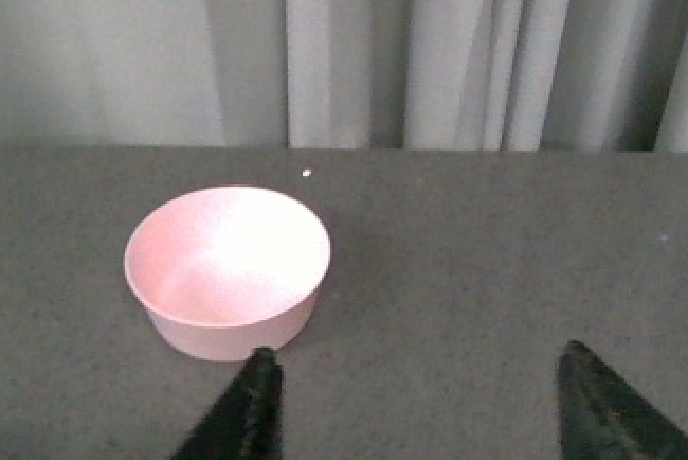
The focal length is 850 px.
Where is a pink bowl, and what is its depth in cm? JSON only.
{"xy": [227, 263], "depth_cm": 54.7}
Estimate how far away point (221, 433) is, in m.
0.081
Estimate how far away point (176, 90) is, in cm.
64.2
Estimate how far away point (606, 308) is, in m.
0.529
